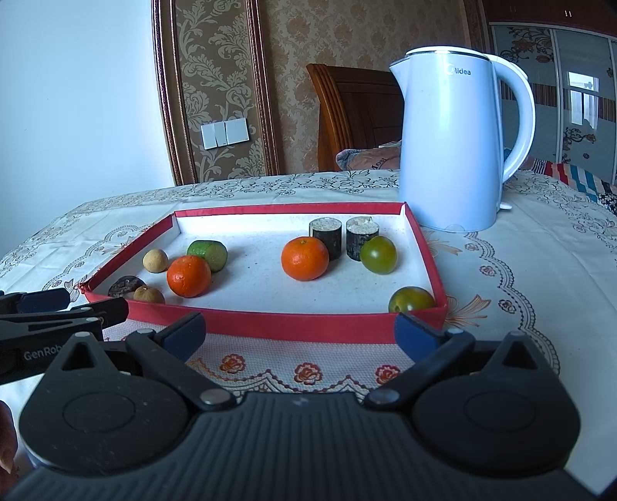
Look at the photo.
Which has the larger depth value, the spot at (302, 134) or the spot at (508, 190)? Use a full sentence.
Of the spot at (302, 134) and the spot at (508, 190), the more distant from the viewpoint is the spot at (302, 134).
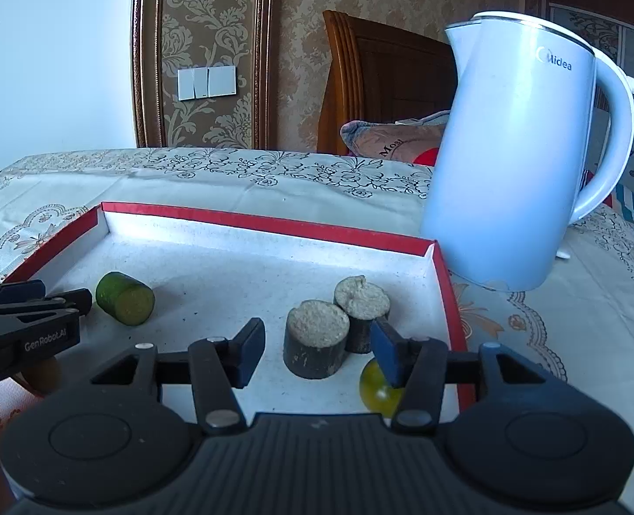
Which has the larger depth value, the spot at (205, 20) or the spot at (409, 31)? Use a full sentence.
Of the spot at (205, 20) and the spot at (409, 31), the more distant from the viewpoint is the spot at (409, 31).
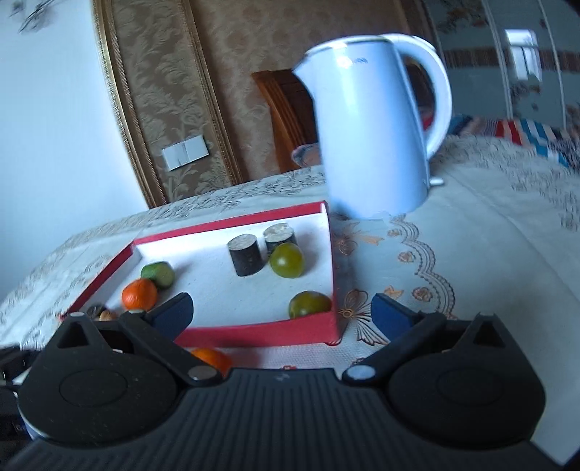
Which has the larger depth value, the spot at (142, 342) or the spot at (161, 117)? Use a full sentence.
Of the spot at (142, 342) and the spot at (161, 117), the more distant from the viewpoint is the spot at (161, 117).
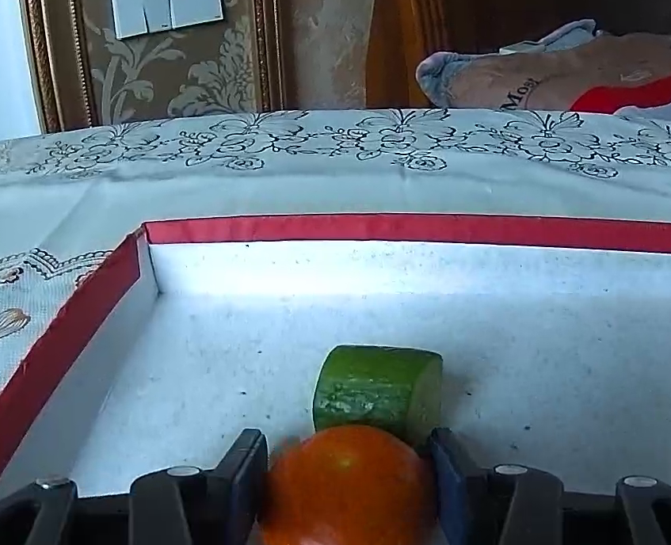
Which has the larger depth value, the spot at (635, 2) or the spot at (595, 51)? Use a full sentence.
Of the spot at (635, 2) and the spot at (595, 51), the more distant from the viewpoint is the spot at (635, 2).
